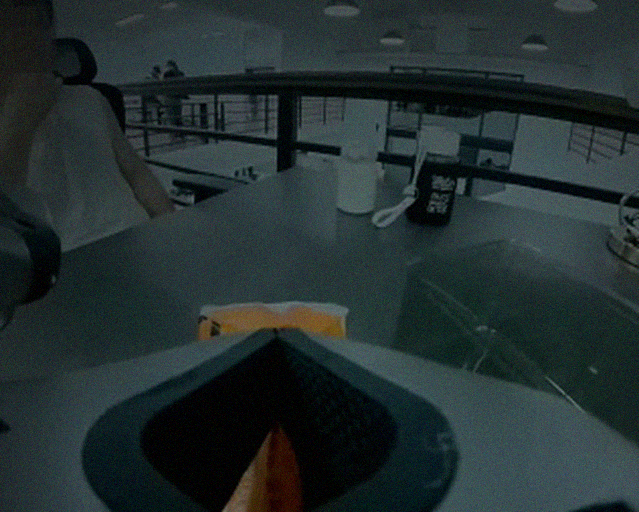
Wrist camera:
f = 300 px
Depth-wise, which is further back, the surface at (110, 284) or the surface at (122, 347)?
the surface at (110, 284)
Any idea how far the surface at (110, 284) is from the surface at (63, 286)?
about 2.2 inches
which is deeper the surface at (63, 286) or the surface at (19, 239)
the surface at (63, 286)
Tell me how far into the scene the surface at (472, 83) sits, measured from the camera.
about 24.8 inches
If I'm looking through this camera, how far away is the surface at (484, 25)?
about 162.1 inches
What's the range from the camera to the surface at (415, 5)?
about 165.5 inches
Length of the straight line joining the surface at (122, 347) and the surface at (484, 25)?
about 251.4 inches
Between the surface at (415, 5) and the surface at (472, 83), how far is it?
about 216.6 inches
